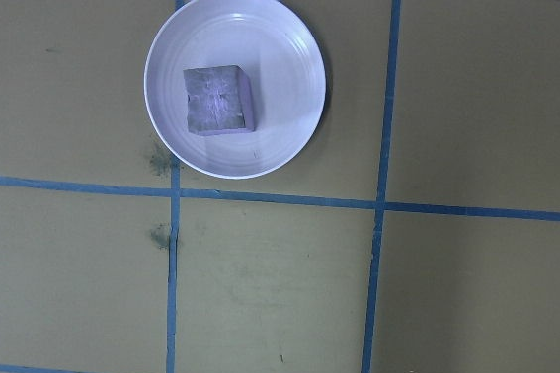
### i need the depth for the purple block at column 218, row 98
Report lengths in cm.
About 46.3 cm

### 8.8 cm of clearance, enough for the purple block at column 218, row 98?
Yes

### Please determine how far apart the lavender plate at column 284, row 60 and the purple block at column 218, row 98 are. Report lengths in cm.
About 9.7 cm

